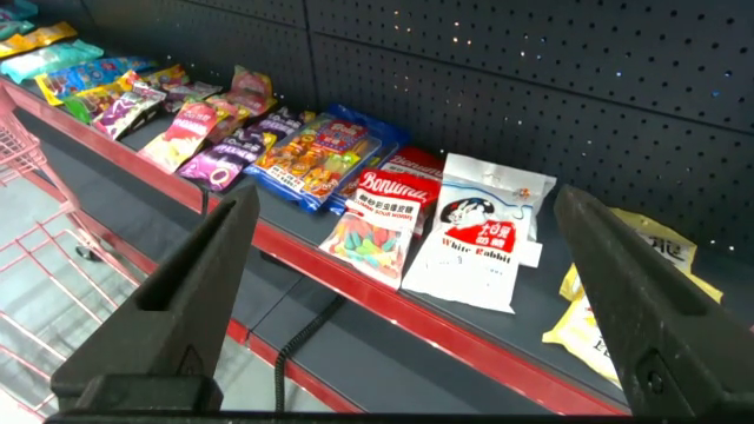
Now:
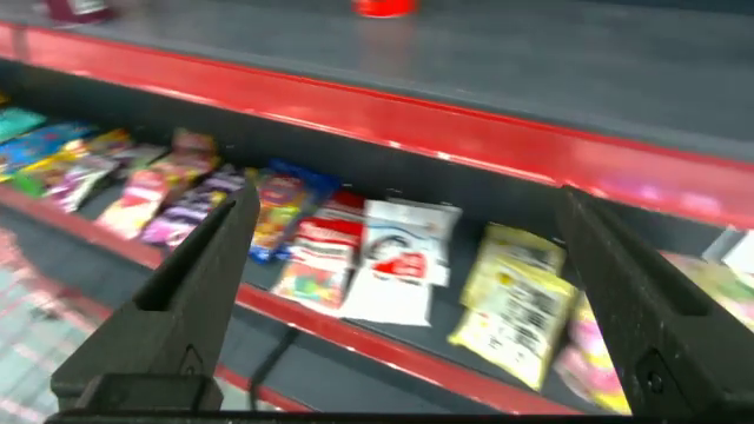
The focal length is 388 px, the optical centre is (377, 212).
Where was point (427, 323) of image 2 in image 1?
[510, 309]
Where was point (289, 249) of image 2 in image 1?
[344, 202]
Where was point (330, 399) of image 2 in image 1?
[366, 388]
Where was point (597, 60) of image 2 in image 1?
out of view
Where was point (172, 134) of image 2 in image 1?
[231, 75]
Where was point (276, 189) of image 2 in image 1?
[335, 134]
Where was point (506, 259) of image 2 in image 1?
hidden
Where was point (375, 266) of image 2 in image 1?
[450, 232]
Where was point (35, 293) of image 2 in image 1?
[79, 228]
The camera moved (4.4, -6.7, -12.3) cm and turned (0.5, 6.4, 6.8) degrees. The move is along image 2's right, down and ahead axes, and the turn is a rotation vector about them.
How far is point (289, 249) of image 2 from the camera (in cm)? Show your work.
Match in image 1: (344, 202)
Lens distortion: small
Corrected for the turn = (344, 202) rotated by (-0.5, -6.4, -6.8) degrees = (299, 212)
Shift in y = 212 - 249 = -37 px
Pixels from centre = 212 - 212 = 0 px
Depth = (focal length × move down - pixels from centre × move ahead) / shift = (388 × (-6.7) - 0 × (-12.3)) / (-37) = (-2599.6 - 0) / (-37) = -2599.6 / (-37) = 70.3 cm
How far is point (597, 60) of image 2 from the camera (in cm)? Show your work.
Match in image 1: out of view, so can't triangulate
Depth by eye ≈ 33.5 cm
